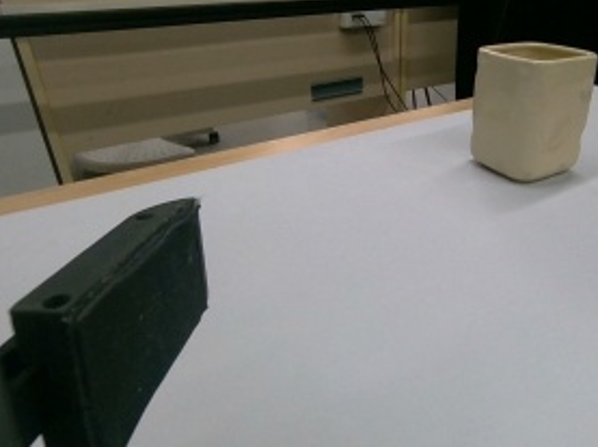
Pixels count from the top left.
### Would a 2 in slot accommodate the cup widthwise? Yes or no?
no

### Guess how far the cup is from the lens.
14.6 in

